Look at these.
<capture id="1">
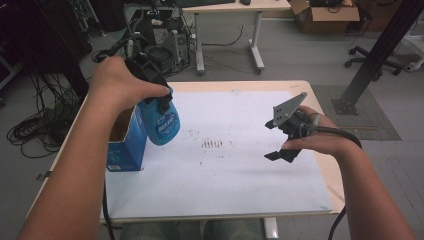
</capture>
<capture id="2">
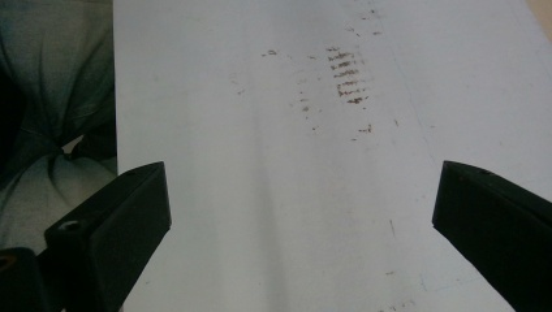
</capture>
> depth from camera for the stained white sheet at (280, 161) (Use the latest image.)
27 cm
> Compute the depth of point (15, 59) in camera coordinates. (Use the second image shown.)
38 cm
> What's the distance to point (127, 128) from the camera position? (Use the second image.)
27 cm
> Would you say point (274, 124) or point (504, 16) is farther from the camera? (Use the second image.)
Point (504, 16)
